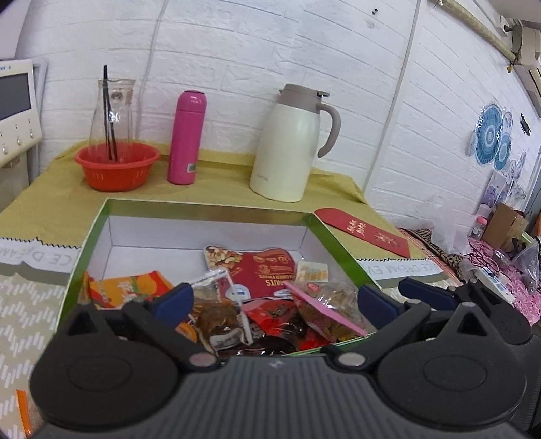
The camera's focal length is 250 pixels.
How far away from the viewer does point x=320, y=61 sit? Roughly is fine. 0.55 m.
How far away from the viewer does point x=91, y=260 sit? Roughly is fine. 0.20 m.
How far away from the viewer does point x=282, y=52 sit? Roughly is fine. 0.52 m.
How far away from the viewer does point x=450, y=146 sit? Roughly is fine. 0.79 m.
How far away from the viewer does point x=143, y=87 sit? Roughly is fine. 0.47 m.
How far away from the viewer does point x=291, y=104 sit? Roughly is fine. 0.50 m.
